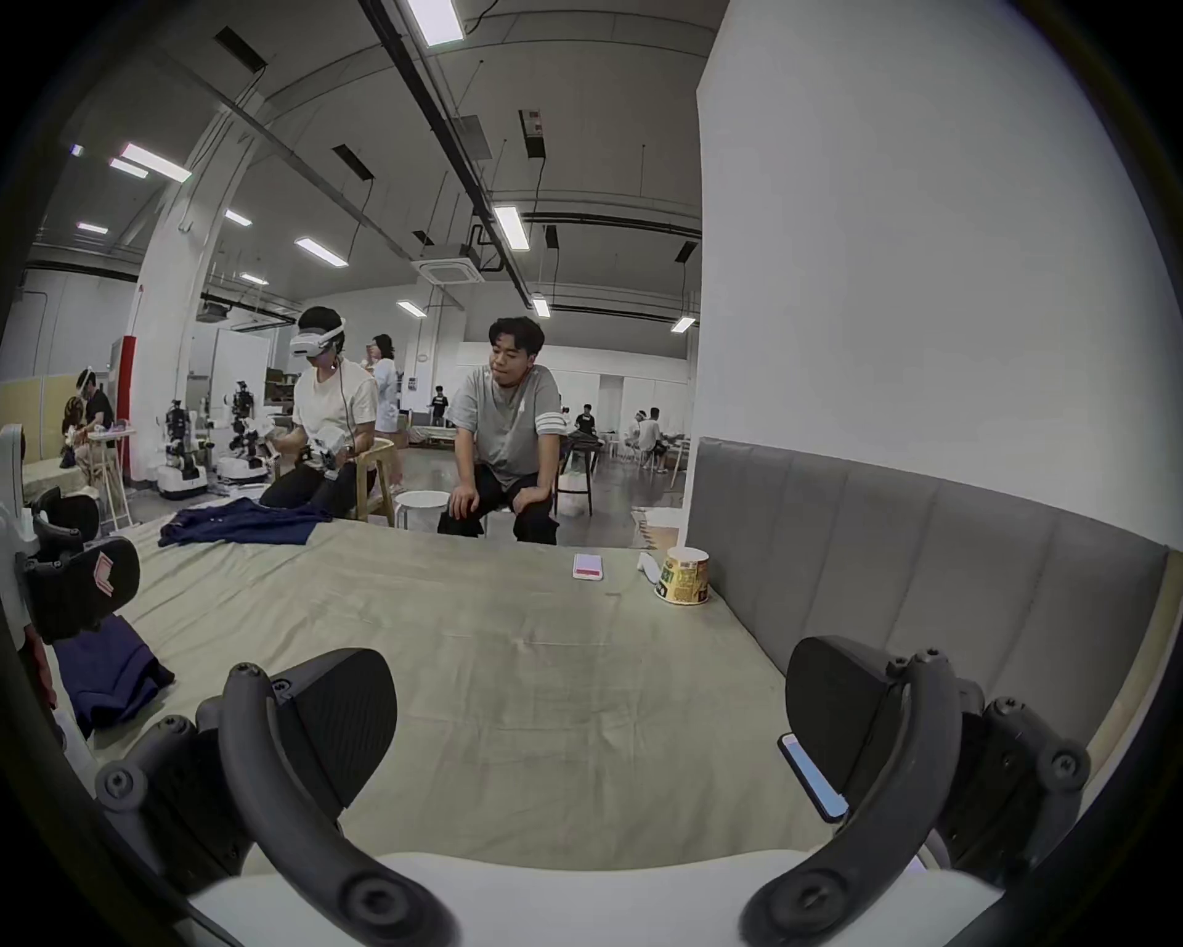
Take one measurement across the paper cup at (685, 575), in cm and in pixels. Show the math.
Actual size ~ 10.9 cm
Edges: (660, 575), (707, 575)
Size in the image = 707 - 660 = 47 px
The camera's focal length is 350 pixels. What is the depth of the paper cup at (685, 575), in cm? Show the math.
Depth = focal length * actual size / size in the image = 350 * 10.9 / 47 = 81.2 cm
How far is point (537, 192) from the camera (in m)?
4.43
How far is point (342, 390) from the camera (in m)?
1.26
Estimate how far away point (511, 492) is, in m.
1.48
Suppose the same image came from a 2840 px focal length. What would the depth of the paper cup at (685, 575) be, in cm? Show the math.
Depth = focal length * actual size / size in the image = 2840 * 10.9 / 47 = 658.6 cm
